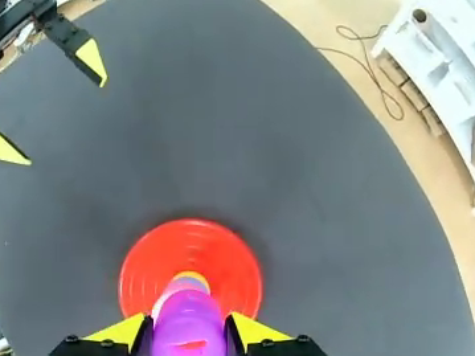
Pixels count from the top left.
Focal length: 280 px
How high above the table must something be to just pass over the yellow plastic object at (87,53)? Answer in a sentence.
The top of the yellow plastic object at (87,53) is 18.6 centimetres above the table.
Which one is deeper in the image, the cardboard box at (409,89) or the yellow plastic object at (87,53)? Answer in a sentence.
Of the two, the yellow plastic object at (87,53) and the cardboard box at (409,89), the farther is the cardboard box.
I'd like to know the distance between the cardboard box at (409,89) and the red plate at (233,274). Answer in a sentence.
The Euclidean distance from the cardboard box at (409,89) to the red plate at (233,274) measures 158.2 centimetres.
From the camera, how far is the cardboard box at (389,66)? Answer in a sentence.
The camera is separated from the cardboard box at (389,66) by 113.9 centimetres.
